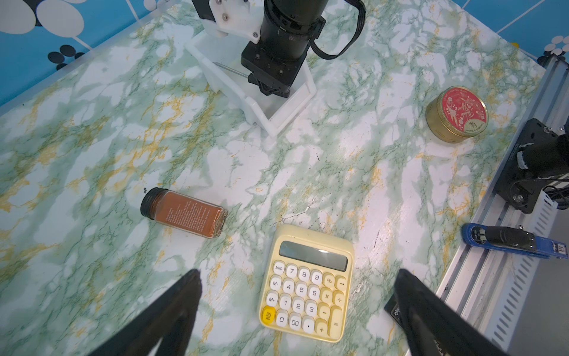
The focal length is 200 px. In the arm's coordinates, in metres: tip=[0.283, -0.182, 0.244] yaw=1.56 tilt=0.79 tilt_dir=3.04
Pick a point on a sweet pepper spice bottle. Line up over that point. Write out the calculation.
Sweet pepper spice bottle: at (174, 209)
Where the gripper would land: (280, 250)
Error right in the image ≈ -0.146 m
Error up in the image ≈ 0.052 m
Image right, in the arm's axes = (cos(yaw), sin(yaw)) = (cos(1.56), sin(1.56)) = (0.011, 1.000)
Image up, in the arm's axes = (-sin(yaw), cos(yaw)) = (-1.000, 0.011)
Move = error right * image right + error up * image up = -0.146 * (0.011, 1.000) + 0.052 * (-1.000, 0.011) = (-0.054, -0.145) m
Target = tip + move = (0.283, -0.182) + (-0.054, -0.145) = (0.229, -0.327) m
Distance to move = sqrt((-0.054)^2 + (-0.145)^2) = 0.155 m
Lined up before the move (within 0.02 m)? 0.155 >= 0.02, so no
